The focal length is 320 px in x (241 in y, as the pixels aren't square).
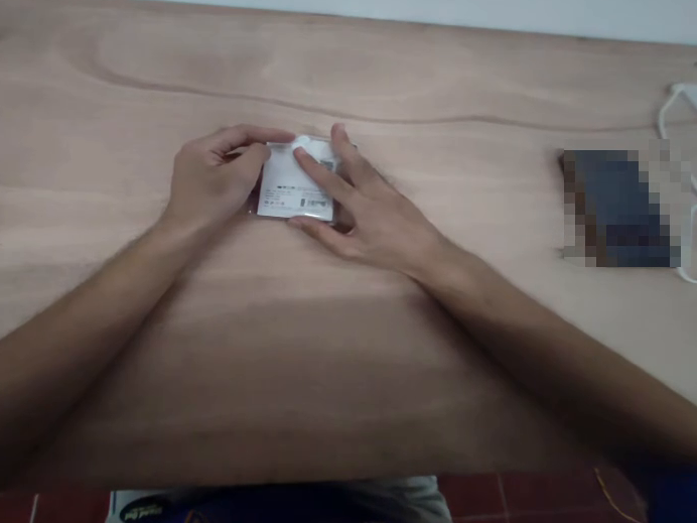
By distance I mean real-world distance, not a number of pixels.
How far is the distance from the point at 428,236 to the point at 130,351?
0.26 meters

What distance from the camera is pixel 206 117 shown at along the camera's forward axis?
27.1 centimetres

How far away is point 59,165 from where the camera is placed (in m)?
0.22

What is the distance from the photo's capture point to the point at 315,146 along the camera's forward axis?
26.3 centimetres

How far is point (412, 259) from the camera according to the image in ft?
0.88

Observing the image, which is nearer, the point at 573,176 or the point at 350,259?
the point at 350,259

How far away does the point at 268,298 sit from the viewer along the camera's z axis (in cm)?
26.4

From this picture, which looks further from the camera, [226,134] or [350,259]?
[350,259]

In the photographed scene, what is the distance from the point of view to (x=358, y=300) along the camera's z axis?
0.29 metres

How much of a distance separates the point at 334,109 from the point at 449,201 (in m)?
0.17

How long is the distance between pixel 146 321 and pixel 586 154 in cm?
47.6

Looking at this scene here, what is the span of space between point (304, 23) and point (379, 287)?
40.6 centimetres

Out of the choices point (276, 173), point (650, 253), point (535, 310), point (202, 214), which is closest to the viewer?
point (202, 214)

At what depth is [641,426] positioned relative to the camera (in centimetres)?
29.2

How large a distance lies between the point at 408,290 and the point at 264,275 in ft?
0.42

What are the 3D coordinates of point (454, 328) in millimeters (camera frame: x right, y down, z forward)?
(83, 71, 310)

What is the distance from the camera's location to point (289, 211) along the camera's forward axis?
27.0 centimetres

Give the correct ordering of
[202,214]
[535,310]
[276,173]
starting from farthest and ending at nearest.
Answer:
[535,310]
[276,173]
[202,214]

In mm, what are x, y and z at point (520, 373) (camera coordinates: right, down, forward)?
(121, 107, 294)

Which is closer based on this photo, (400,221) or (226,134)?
(226,134)

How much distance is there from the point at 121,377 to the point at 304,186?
0.794ft

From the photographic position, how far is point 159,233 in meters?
0.20

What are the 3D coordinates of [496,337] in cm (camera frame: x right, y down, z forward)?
(10.4, 7.1, 28.5)
